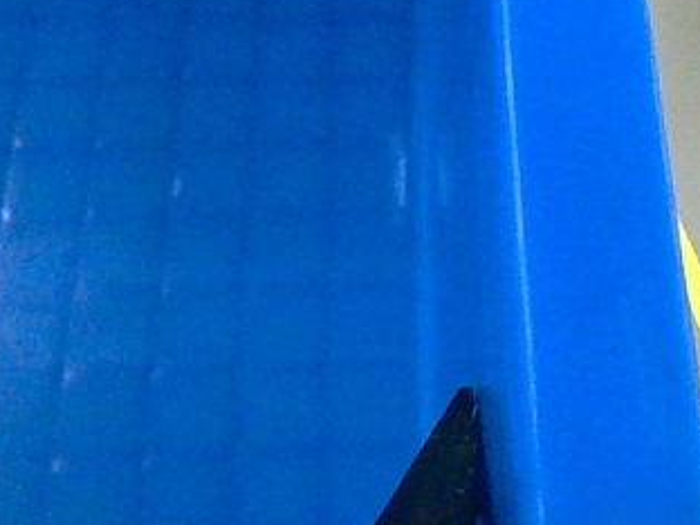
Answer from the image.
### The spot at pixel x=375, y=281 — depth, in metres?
0.237 metres

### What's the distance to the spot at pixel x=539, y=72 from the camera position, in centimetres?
8.0 centimetres

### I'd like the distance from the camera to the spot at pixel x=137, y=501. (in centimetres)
22.0 centimetres

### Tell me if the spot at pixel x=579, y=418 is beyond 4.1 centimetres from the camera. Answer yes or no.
Yes

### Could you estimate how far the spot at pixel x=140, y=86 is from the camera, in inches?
10.2 inches

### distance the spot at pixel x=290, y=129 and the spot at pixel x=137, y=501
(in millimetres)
101 millimetres

